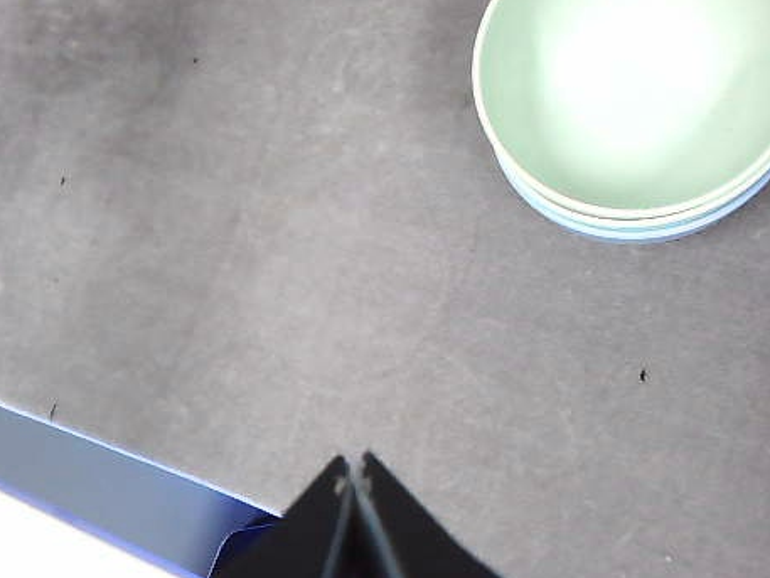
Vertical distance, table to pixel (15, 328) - 0 cm
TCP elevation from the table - 27 cm
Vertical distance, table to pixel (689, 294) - 0 cm
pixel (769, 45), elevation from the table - 5 cm
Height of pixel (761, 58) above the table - 4 cm
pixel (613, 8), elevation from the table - 3 cm
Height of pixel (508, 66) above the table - 5 cm
